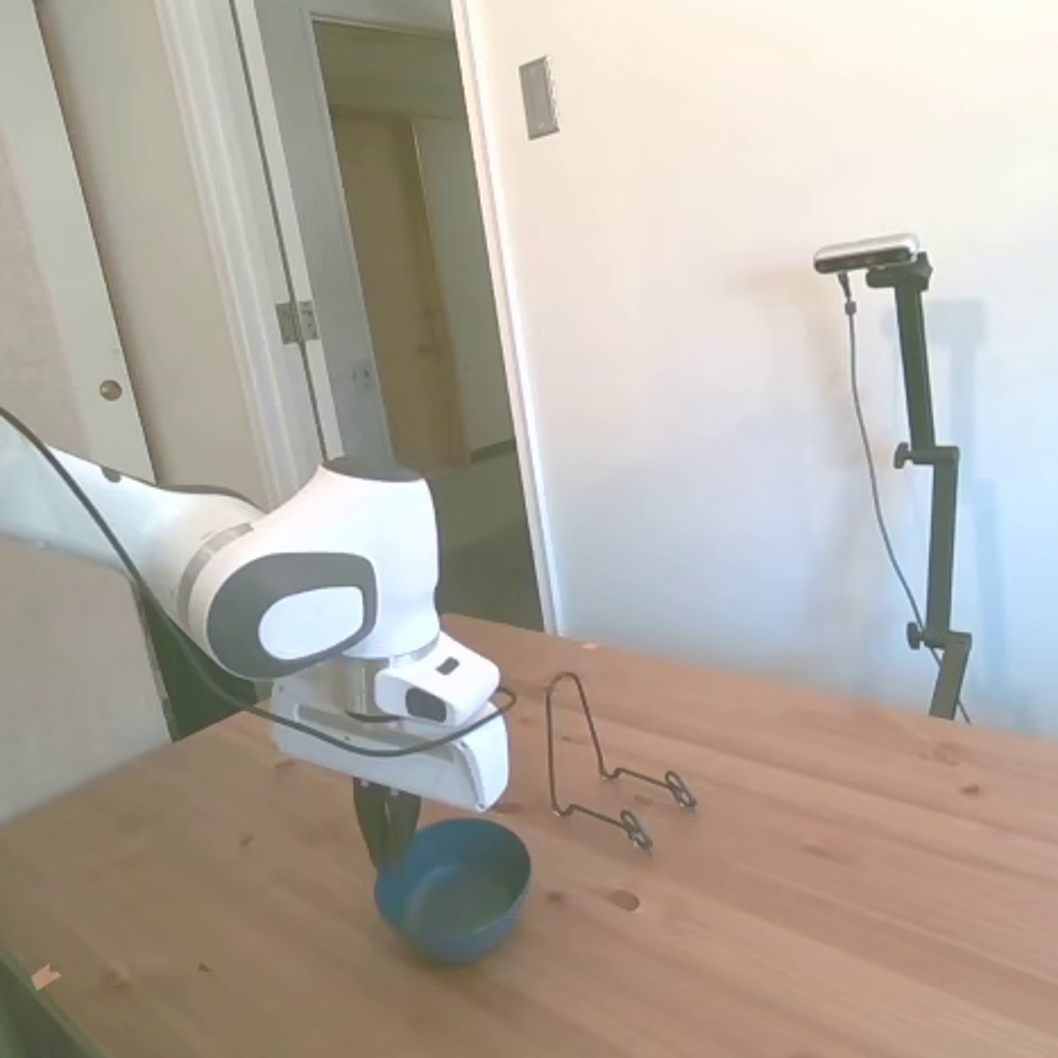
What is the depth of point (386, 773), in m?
0.684
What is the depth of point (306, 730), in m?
0.705
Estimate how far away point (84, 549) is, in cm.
58.0
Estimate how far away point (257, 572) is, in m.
0.545
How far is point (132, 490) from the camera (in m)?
0.597
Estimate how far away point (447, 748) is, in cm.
65.7
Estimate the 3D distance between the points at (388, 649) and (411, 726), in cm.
6.2
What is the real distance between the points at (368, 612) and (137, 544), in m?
0.166
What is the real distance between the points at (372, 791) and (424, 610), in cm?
17.0
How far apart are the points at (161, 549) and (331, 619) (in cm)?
13.5
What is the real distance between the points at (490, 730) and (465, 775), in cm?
3.8
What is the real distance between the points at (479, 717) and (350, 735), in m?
0.112
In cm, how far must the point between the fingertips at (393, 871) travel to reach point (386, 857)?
1.8
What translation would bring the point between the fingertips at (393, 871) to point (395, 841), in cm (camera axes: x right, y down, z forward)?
0.7, -3.4, -2.7
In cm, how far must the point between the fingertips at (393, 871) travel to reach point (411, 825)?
5.2
